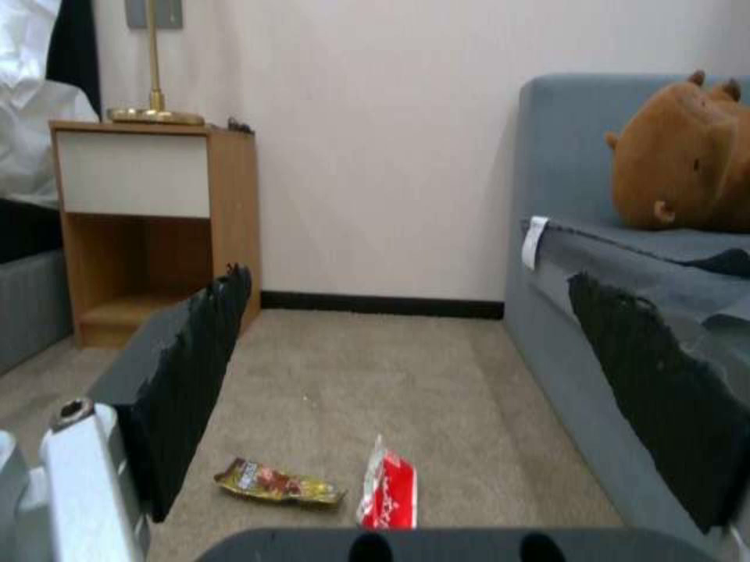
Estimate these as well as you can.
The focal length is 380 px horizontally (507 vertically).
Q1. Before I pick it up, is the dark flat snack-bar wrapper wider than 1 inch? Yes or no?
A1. yes

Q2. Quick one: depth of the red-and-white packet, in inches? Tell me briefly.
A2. 23.6 inches or so.

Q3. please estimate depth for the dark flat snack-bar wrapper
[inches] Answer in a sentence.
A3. It's roughly 24.6 inches from the lens.

